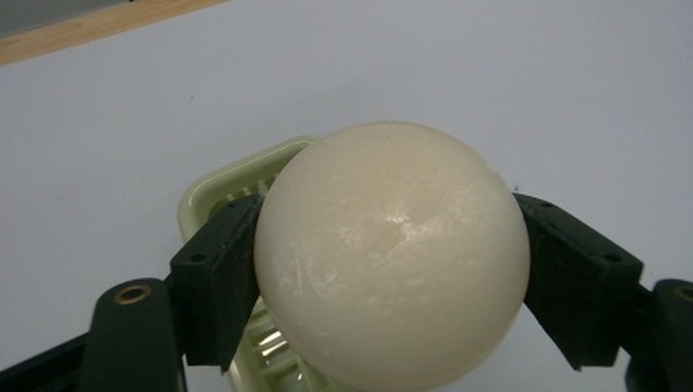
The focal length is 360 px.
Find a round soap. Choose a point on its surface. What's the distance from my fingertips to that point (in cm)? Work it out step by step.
Where the fingertips would meet: at (376, 219), depth ~ 11.4 cm
Round soap: at (393, 245), depth ~ 7.2 cm
Forward = object depth - fingertip depth = 7.2 - 11.4 = -4.2 cm
Right of the fingertips ~ 0.0 cm
Down from the fingertips ~ 0.3 cm
Distance = sqrt(forward**2 + right**2 + down**2) = sqrt((-4.2)**2 + 0.0**2 + 0.3**2) = 4.2 cm
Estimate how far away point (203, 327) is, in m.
0.07
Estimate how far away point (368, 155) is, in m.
0.08
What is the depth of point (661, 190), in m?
0.20
